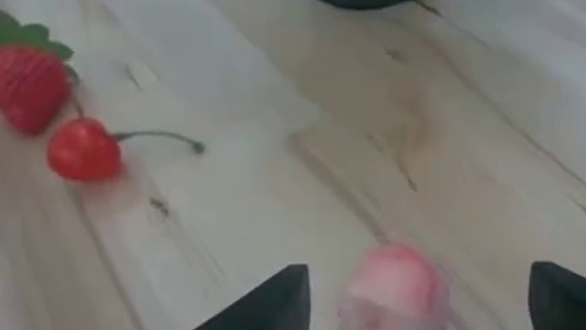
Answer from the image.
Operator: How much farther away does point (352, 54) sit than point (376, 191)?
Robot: 53 mm.
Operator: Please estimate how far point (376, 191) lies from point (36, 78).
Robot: 150 mm.
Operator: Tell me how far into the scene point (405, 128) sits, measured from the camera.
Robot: 205 mm.
